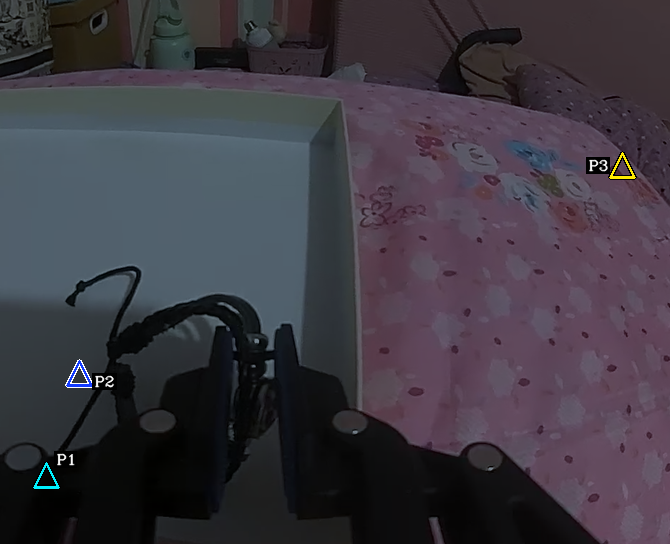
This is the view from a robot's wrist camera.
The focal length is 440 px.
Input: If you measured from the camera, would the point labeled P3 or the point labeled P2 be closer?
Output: The point labeled P2
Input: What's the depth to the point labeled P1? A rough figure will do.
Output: 6 centimeters
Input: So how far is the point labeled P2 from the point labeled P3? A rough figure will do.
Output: 42 centimeters
